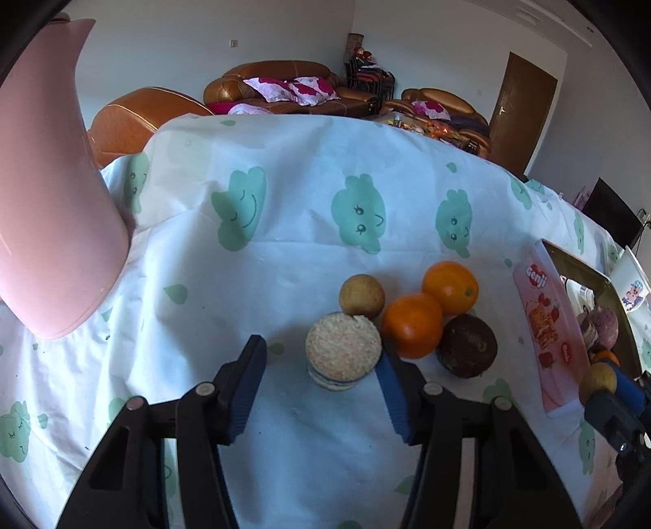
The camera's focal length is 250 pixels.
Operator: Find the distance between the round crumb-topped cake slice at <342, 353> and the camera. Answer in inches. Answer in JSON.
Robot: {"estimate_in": 4.0}
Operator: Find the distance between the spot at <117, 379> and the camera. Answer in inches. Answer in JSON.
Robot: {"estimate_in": 3.5}
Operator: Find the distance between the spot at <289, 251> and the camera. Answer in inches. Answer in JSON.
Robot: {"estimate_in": 6.7}
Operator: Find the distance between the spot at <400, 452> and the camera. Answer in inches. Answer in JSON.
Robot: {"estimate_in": 3.8}
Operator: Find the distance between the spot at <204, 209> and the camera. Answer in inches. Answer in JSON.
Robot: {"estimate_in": 5.9}
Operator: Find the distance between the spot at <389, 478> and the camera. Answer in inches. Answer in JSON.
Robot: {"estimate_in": 3.4}
